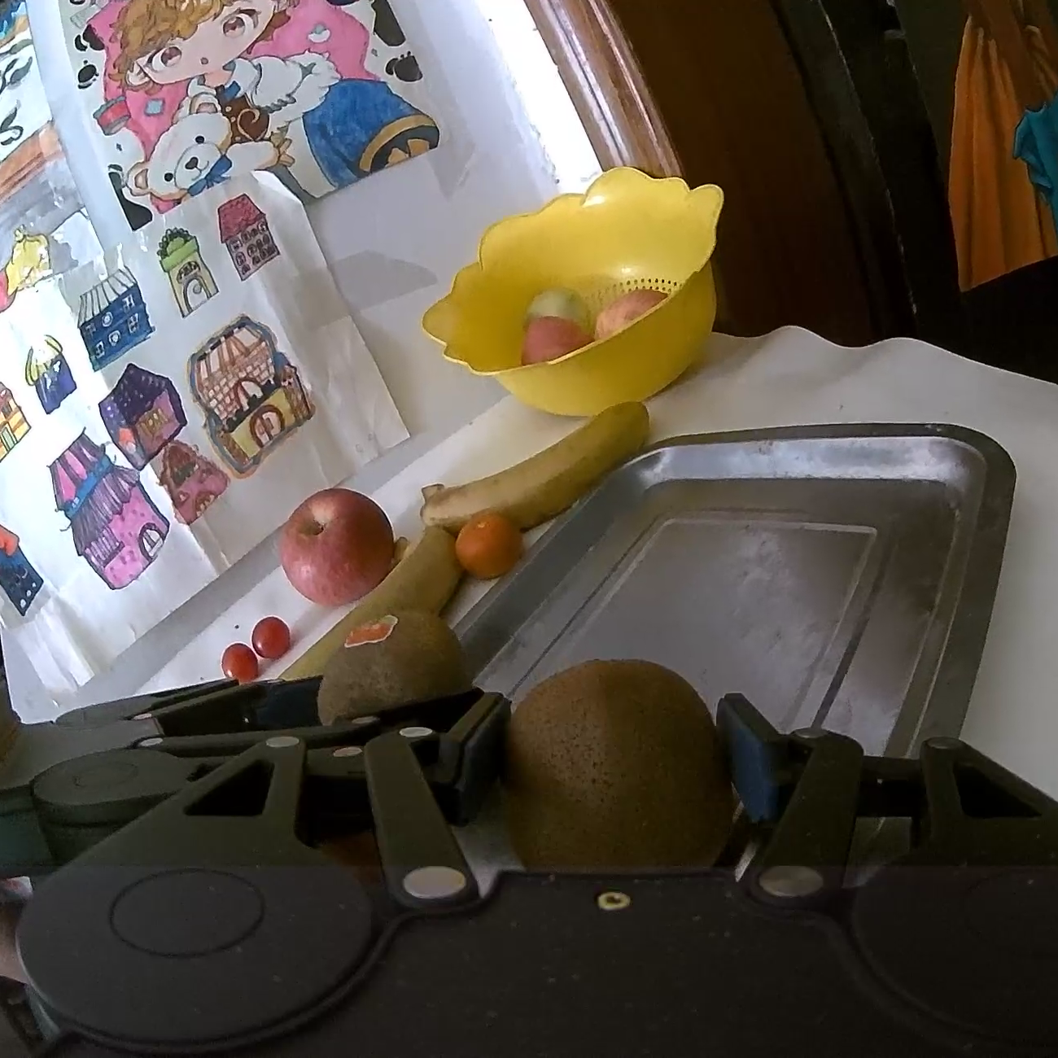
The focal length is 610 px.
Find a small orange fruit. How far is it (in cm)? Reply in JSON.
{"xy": [491, 545], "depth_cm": 29.6}
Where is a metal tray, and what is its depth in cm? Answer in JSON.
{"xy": [817, 570], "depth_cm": 21.7}
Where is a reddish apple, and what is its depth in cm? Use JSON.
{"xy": [338, 541], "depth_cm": 31.7}
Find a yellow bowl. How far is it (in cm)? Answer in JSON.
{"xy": [631, 233], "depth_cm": 42.5}
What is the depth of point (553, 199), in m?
0.473
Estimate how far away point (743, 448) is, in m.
0.281
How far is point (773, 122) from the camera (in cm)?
41.7
